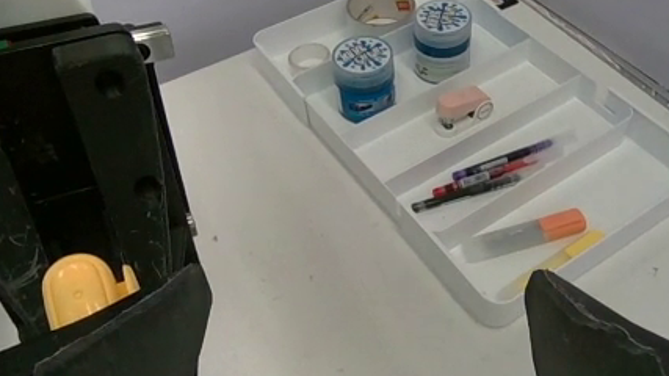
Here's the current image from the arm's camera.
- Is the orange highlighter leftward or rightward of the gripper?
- Right.
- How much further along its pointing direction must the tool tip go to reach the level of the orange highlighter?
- 26.5 centimetres.
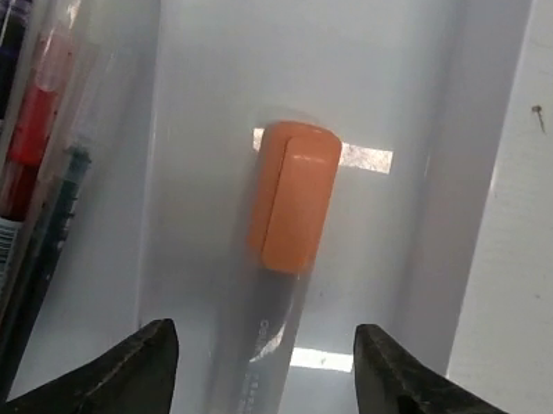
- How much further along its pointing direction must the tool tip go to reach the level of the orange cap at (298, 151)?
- 4.8 centimetres.
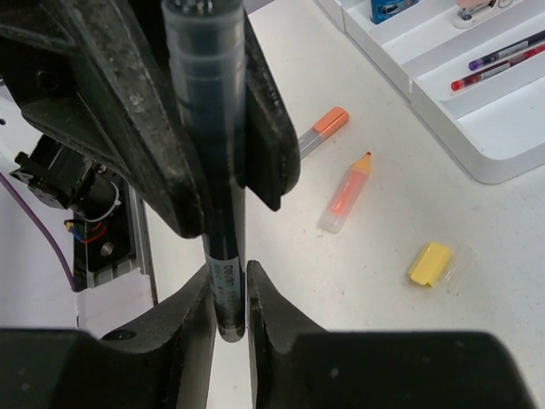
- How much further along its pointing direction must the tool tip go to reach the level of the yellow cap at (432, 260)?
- 10.4 centimetres.
